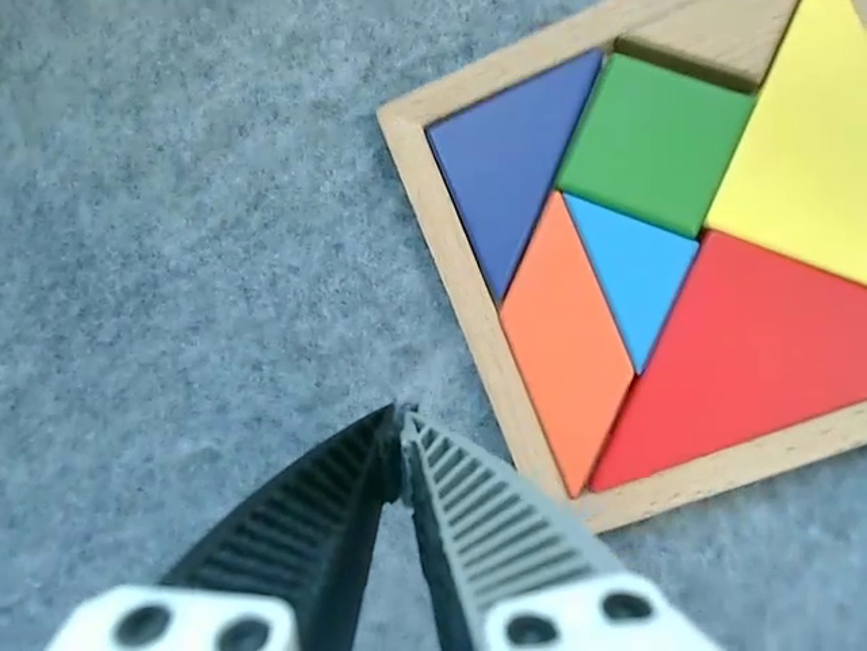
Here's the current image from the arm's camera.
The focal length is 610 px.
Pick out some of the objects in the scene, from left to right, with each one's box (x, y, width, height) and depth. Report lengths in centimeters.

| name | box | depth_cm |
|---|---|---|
| wooden puzzle tray | [378, 0, 489, 532] | 14.4 |
| dark blue triangle block | [428, 50, 175, 252] | 15.4 |
| orange parallelogram block | [500, 193, 134, 305] | 14.7 |
| green square block | [557, 54, 198, 183] | 14.3 |
| dark blue triangle block | [565, 194, 134, 179] | 14.4 |
| red triangle block | [589, 232, 278, 259] | 13.9 |
| yellow block | [704, 0, 163, 285] | 13.8 |

